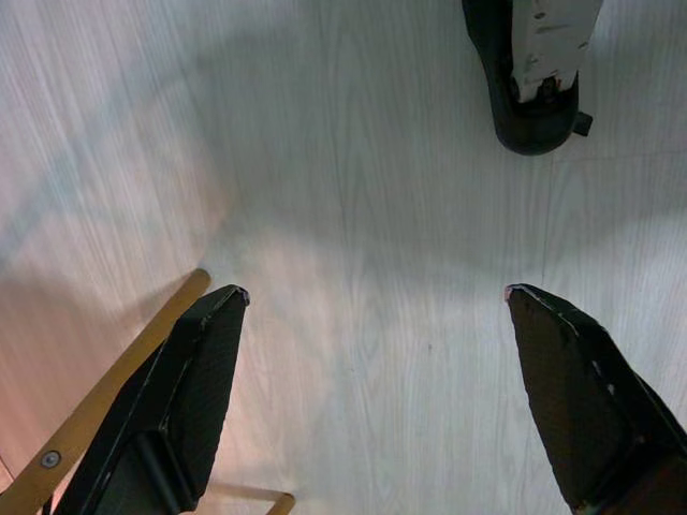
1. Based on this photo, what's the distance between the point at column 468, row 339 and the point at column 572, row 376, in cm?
about 44.2 cm
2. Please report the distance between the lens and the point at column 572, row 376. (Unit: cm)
about 7.9 cm
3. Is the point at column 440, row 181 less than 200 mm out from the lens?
no
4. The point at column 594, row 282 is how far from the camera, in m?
about 0.455 m
